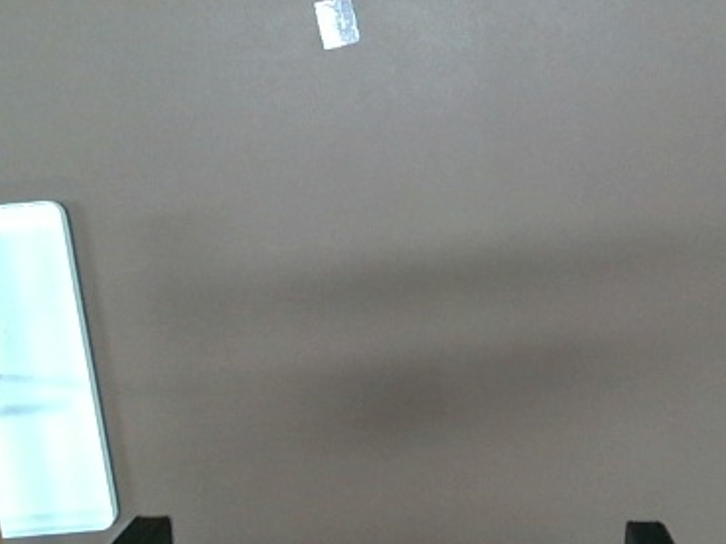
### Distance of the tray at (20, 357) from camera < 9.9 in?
No

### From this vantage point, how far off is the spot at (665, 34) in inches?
18.6 in

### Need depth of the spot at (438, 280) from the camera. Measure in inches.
20.5 in

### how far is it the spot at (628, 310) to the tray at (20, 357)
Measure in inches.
16.6 in

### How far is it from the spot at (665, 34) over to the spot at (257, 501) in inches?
16.9 in

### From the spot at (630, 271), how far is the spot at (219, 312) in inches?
11.1 in

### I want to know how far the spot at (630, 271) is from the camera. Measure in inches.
20.0 in

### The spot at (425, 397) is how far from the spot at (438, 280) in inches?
3.3 in

